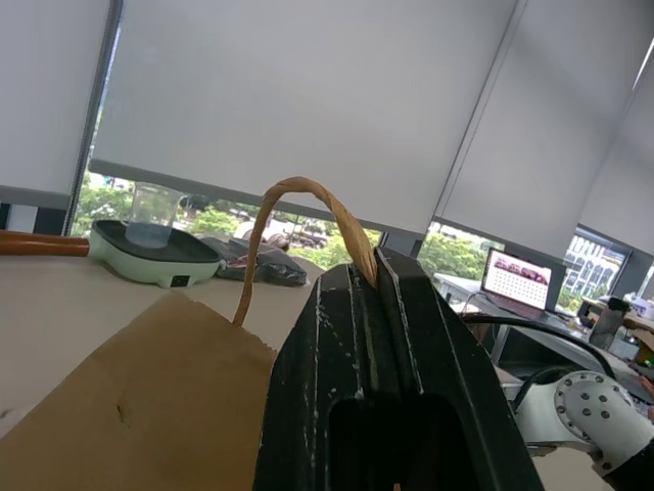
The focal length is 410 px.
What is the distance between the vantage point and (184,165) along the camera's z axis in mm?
877

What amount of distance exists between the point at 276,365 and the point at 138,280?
1.841 ft

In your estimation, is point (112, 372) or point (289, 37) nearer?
point (112, 372)

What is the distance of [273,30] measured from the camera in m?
0.905

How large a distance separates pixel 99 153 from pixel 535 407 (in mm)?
800

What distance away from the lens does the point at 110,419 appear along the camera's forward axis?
106mm

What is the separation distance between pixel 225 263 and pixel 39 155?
0.367 meters

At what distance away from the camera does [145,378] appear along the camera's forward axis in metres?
0.113

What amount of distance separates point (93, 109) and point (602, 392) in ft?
2.700

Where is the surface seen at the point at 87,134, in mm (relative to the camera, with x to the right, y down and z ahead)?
(-431, -200, 718)

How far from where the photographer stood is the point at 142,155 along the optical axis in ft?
2.663

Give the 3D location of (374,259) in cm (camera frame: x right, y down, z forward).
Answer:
(1.0, 0.3, 8.4)

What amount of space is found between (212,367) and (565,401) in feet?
0.950

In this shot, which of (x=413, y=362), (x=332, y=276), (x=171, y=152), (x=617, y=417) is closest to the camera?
(x=413, y=362)

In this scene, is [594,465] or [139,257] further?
[139,257]

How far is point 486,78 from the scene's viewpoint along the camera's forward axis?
4.864ft

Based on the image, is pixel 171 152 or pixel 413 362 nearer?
pixel 413 362

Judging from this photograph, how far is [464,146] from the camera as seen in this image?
1.548 m

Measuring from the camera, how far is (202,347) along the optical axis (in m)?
0.119

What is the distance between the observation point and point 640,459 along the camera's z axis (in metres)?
0.270

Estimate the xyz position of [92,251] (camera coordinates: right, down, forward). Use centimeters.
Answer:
(-33.1, 0.7, 56.5)

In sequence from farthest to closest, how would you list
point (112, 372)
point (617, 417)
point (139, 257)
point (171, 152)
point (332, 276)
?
point (171, 152), point (139, 257), point (617, 417), point (112, 372), point (332, 276)

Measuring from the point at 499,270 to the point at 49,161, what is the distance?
152.9 centimetres
